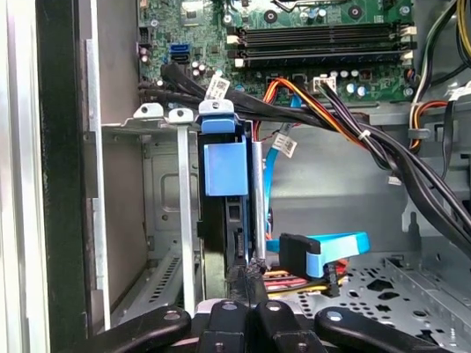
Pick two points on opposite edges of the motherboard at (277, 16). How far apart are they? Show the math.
Physical span ≈ 24.3 cm
Edge pixels: (139, 16), (411, 16)
Span in pixels = 411 − 139 = 272 px
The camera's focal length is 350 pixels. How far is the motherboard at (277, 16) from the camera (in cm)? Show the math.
Distance from the camera = focal length × physical span / span in pixels = 350 × 24.3 / 272 = 31.3 cm
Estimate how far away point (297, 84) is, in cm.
27.0
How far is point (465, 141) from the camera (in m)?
0.240
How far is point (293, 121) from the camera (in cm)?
25.9
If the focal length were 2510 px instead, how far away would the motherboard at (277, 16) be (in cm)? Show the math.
Distance from the camera = focal length × physical span / span in pixels = 2510 × 24.3 / 272 = 224.2 cm
